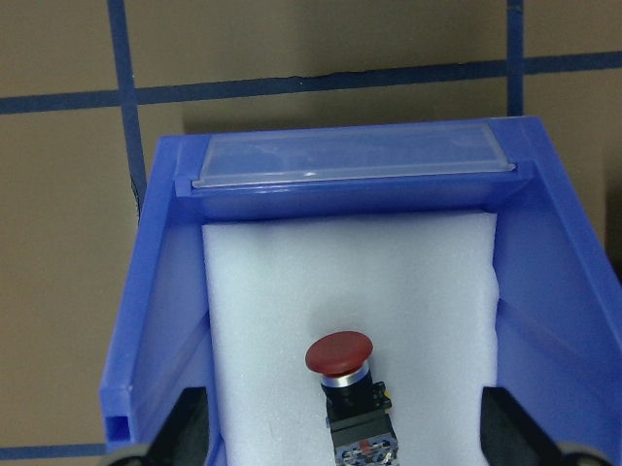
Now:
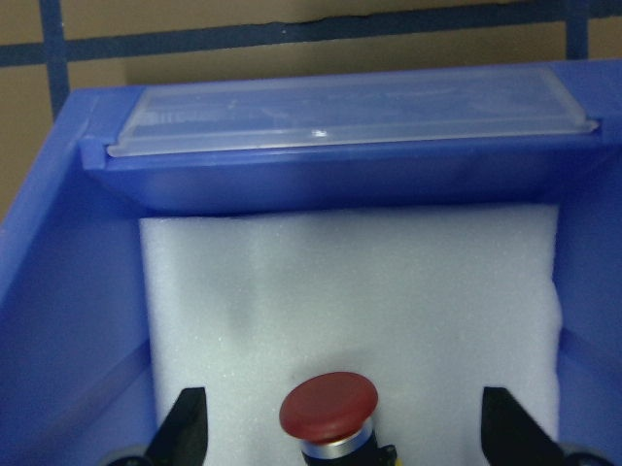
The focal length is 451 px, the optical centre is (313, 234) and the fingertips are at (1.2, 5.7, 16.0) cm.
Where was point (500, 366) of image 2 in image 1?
[456, 325]
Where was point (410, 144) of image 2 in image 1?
[394, 179]
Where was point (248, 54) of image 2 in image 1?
[275, 100]
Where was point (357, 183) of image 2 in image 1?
[357, 201]
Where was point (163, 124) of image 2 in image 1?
[228, 165]
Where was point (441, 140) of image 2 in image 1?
[415, 176]
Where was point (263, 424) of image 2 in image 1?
[292, 369]
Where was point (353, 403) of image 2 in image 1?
[356, 350]
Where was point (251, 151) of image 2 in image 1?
[288, 184]
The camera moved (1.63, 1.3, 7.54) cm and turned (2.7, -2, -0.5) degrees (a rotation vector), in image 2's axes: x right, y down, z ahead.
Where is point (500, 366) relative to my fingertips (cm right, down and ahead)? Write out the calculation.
In image 1: (456, 325)
Lens distortion: small
With the camera's turn undone = (456, 325) rotated by (-2.7, 2, 0.5) degrees = (474, 350)
Shift in x = 474 - 500 = -26 px
Pixels from centre = 474 - 313 = 161 px
Depth = (focal length * move right - pixels from centre * move ahead) / shift = (451 * 1.63 - 161 * 7.54) / (-26) = (735.13 - 1213.94) / (-26) = -478.81 / (-26) = 18.4 cm
Right of the camera = (x - centre x) * depth / focal length = (500 - 313) * 18.4 / 451 = 7.6 cm
Down from the camera = (y - centre y) * depth / focal length = (366 - 234) * 18.4 / 451 = 5.4 cm
Offset = (right, down, depth) - fingertips = (7.6, 5.4, 18.4) - (1.2, 5.7, 16.0) = (6.4, -0.3, 2.4) cm
Between the fingers? no
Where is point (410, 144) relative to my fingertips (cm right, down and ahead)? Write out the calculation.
In image 1: (394, 179)
Lens distortion: small
With the camera's turn undone = (394, 179) rotated by (-2.7, 2, 0.5) degrees = (410, 201)
Shift in y = 201 - 144 = 57 px
Pixels from centre = 201 - 234 = -33 px
Depth = (focal length * move down - pixels from centre * move ahead) / shift = (451 * 1.3 - (-33) * 7.54) / 57 = (586.3 - (-248.82)) / 57 = 835.12 / 57 = 14.7 cm
Right of the camera = (x - centre x) * depth / focal length = (410 - 313) * 14.7 / 451 = 3.2 cm
Down from the camera = (y - centre y) * depth / focal length = (144 - 234) * 14.7 / 451 = -2.9 cm
Offset = (right, down, depth) - fingertips = (3.2, -2.9, 14.7) - (1.2, 5.7, 16.0) = (2.0, -8.6, -1.3) cm
Between the fingers? no
